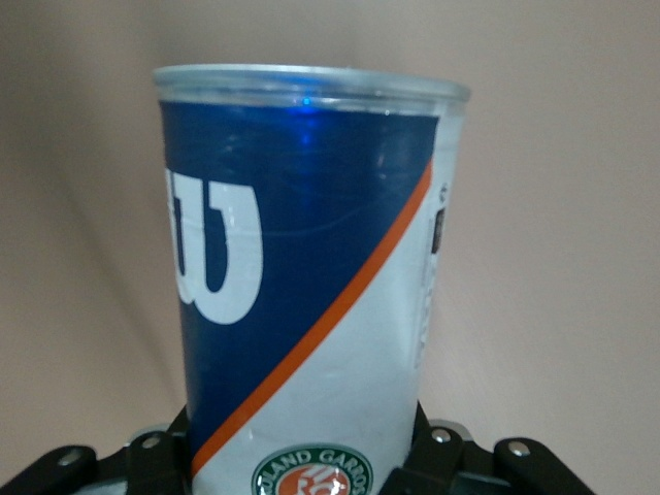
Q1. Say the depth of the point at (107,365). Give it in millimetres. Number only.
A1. 239

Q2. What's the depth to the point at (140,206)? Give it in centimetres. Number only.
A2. 22.5

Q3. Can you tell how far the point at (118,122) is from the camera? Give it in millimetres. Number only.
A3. 221

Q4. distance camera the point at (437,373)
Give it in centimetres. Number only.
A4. 21.8

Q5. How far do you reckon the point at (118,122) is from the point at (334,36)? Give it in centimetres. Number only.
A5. 12.8

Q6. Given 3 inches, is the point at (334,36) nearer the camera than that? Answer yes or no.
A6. No

